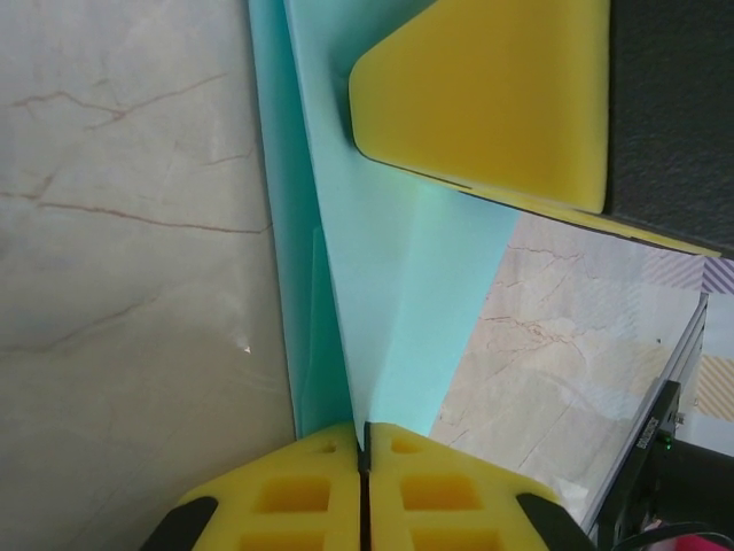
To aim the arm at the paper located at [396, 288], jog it 0.3 inches to the right and 1.0 inches up.
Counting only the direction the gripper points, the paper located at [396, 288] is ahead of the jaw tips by 0.9 inches.
